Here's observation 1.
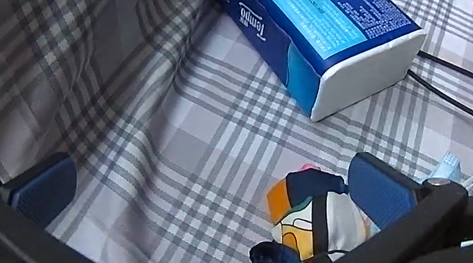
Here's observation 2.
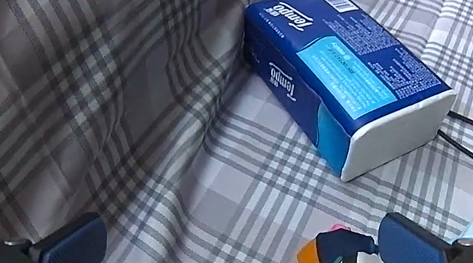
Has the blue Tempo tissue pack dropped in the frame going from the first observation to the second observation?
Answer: yes
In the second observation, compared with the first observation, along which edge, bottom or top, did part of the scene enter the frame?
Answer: top
